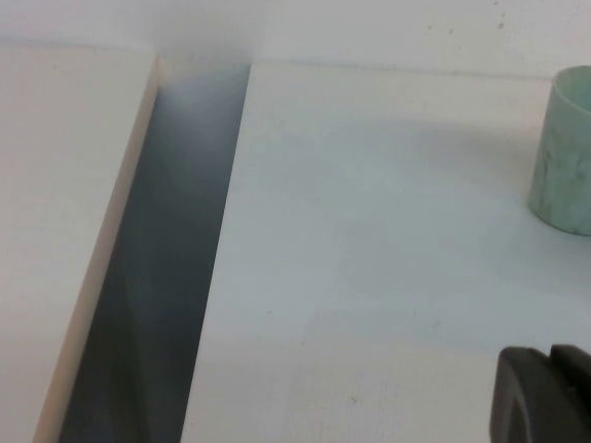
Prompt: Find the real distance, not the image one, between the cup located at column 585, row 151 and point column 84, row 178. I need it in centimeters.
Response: 32cm

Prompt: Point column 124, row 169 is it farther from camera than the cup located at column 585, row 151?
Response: yes

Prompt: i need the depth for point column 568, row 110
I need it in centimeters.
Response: 37cm

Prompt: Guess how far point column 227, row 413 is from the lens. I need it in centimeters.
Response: 28cm

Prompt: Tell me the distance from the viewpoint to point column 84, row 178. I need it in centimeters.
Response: 43cm

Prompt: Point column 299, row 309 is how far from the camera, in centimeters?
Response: 34cm

